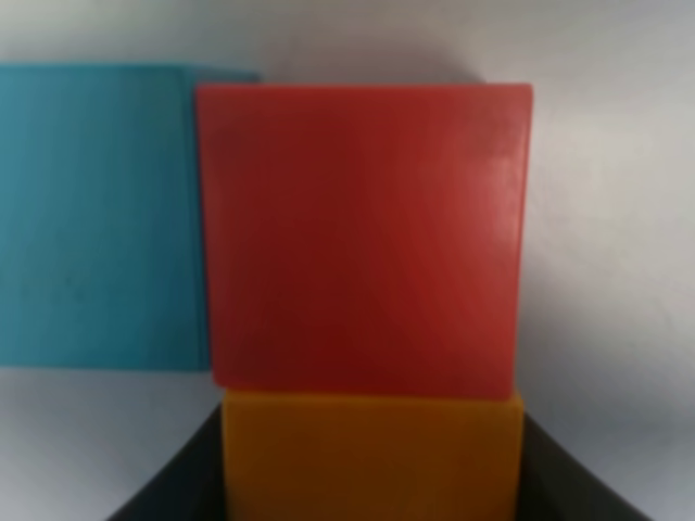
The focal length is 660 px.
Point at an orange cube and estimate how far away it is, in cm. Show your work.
Pixel: (369, 457)
Opposite edges: (224, 455), (520, 455)
Size in pixels = 520 - 224 = 296 px
True size ≈ 4.1 cm
Depth = focal length × true size / size in pixels = 660 × 4.1 / 296 = 9.1 cm
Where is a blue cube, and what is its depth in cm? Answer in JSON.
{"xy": [99, 217], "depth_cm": 9.5}
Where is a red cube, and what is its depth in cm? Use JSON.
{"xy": [364, 232], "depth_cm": 8.7}
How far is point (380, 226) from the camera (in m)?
0.086
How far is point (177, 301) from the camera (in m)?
0.097
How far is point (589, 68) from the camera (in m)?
0.119
